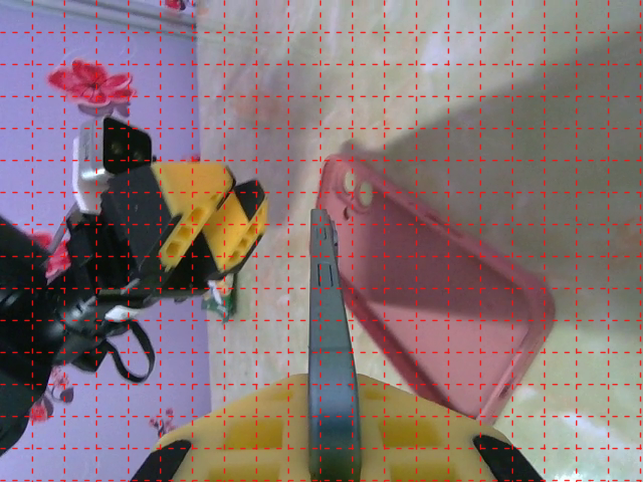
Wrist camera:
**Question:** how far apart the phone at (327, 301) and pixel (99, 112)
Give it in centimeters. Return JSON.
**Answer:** {"answer_cm": 67.0}

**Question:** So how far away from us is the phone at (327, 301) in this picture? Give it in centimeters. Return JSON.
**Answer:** {"answer_cm": 8.5}

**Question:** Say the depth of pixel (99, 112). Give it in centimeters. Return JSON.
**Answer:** {"answer_cm": 61.1}

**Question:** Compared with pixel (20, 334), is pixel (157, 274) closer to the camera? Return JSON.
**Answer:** {"answer": true}

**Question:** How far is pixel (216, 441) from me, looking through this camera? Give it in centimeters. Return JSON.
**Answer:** {"answer_cm": 6.8}

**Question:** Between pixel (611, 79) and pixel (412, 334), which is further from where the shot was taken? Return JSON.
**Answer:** {"answer": "pixel (412, 334)"}

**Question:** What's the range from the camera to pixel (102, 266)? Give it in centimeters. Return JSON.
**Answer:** {"answer_cm": 22.1}

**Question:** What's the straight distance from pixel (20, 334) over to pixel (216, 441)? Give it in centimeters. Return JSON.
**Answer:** {"answer_cm": 27.7}

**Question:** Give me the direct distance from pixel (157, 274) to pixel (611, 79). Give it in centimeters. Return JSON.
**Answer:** {"answer_cm": 21.8}

